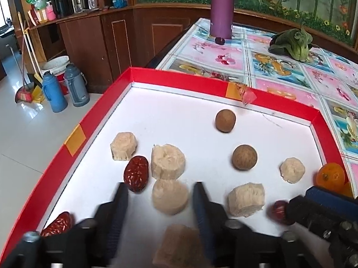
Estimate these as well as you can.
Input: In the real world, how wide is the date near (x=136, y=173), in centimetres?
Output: About 1.9 centimetres, judging by the image.
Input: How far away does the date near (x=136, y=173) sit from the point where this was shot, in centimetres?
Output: Approximately 14.1 centimetres.
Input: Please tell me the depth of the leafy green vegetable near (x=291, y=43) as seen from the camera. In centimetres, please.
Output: 33.8 centimetres, roughly.
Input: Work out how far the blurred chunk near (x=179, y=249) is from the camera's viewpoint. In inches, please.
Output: Depth: 3.7 inches.
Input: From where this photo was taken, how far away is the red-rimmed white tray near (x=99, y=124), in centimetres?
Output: Close to 18.9 centimetres.
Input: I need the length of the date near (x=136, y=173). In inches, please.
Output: I make the date near (x=136, y=173) about 1.2 inches.
